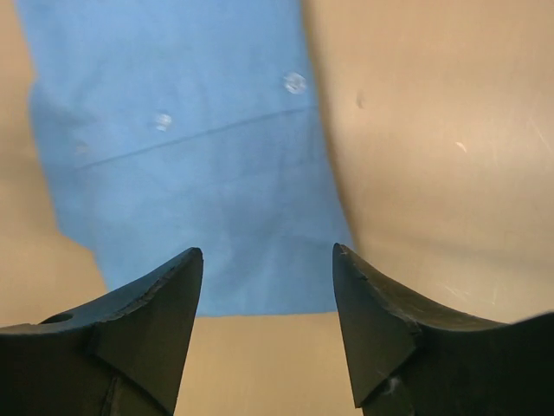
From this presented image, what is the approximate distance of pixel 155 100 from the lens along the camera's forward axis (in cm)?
24.5

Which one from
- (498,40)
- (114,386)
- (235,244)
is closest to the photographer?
(114,386)

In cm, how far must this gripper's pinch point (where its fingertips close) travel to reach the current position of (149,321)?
6.8

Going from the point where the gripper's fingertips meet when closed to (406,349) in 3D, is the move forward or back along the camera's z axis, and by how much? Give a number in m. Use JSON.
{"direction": "back", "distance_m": 0.086}

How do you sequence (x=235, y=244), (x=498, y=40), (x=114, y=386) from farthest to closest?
(x=235, y=244)
(x=498, y=40)
(x=114, y=386)

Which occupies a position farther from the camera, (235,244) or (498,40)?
(235,244)

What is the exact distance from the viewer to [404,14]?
0.674 ft

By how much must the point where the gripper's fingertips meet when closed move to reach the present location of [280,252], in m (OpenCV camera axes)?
(0.006, 0.010, 0.091)

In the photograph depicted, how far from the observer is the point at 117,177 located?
268 millimetres

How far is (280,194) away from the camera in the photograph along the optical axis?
0.230 m

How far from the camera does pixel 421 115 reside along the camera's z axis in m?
0.210

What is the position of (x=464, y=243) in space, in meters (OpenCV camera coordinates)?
(0.115, 0.021, 0.211)

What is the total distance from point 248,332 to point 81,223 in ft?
0.583

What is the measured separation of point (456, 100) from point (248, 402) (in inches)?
10.70

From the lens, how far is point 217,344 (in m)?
0.284

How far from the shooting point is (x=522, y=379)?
0.038 meters

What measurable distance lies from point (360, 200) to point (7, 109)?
13.94 inches

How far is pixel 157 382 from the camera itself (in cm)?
9.3

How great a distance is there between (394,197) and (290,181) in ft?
0.224

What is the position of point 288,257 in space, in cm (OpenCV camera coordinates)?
(0.7, 3.3, 23.9)

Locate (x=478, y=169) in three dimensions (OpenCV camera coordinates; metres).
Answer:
(0.119, -0.024, 0.203)

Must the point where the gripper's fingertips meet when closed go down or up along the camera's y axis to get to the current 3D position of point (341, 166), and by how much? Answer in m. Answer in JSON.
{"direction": "up", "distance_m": 0.049}

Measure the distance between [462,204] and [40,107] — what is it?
344 millimetres

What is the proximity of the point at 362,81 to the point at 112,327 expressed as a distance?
0.204 meters

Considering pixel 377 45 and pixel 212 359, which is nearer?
pixel 377 45

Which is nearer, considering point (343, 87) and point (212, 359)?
point (343, 87)

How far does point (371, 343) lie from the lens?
0.087 metres
